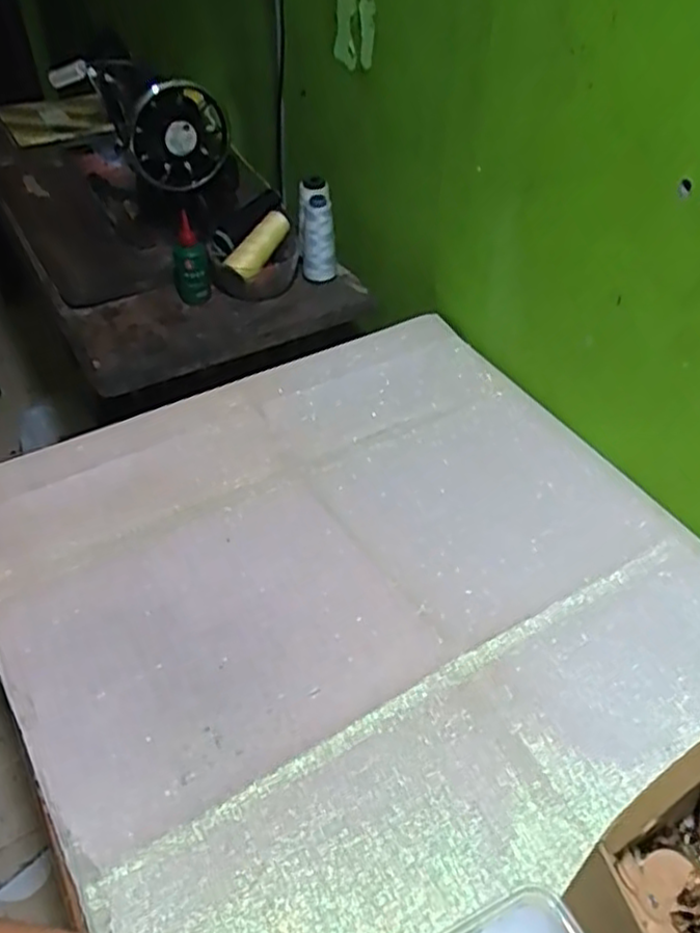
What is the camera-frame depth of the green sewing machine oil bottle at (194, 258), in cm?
95.3
